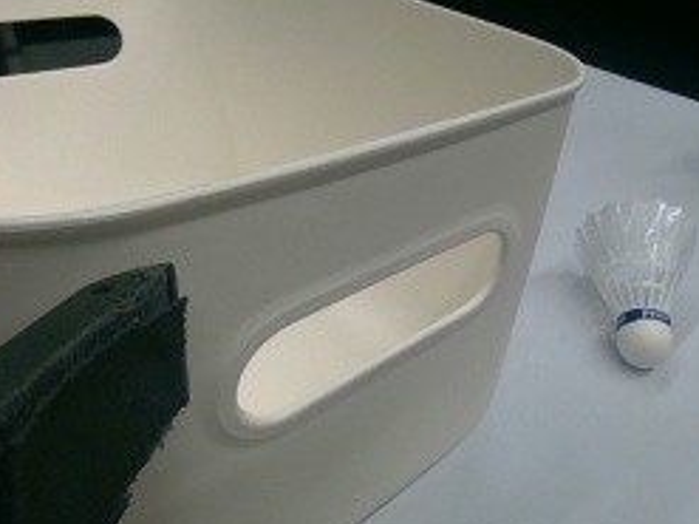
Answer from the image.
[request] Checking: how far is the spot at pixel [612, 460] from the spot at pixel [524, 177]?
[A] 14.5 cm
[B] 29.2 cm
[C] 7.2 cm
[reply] [A] 14.5 cm
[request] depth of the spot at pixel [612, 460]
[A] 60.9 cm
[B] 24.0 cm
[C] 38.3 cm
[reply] [B] 24.0 cm
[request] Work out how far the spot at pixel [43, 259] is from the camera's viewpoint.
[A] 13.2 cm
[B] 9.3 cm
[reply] [B] 9.3 cm
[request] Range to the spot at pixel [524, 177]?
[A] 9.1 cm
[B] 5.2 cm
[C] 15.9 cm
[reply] [C] 15.9 cm
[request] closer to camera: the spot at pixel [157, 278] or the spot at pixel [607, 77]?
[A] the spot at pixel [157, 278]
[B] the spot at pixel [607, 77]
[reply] [A] the spot at pixel [157, 278]
